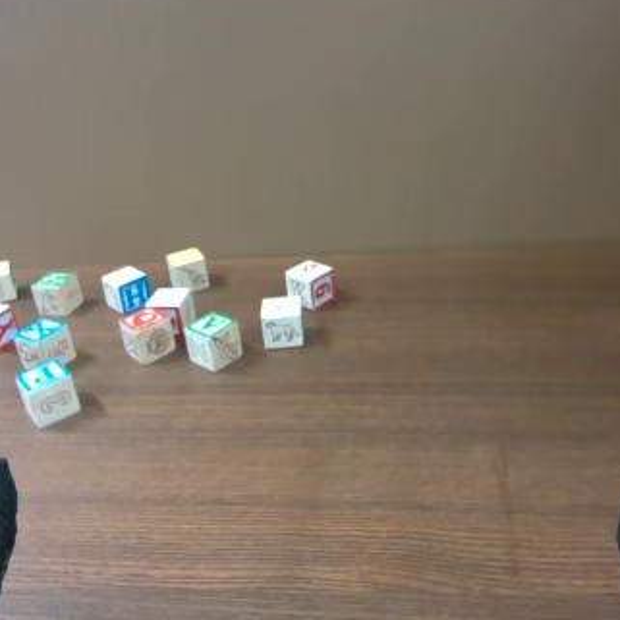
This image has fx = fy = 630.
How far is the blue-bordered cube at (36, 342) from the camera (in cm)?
45.5
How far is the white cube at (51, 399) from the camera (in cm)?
42.4
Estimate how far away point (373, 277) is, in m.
0.58
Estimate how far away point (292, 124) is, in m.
0.58
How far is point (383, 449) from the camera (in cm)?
37.1
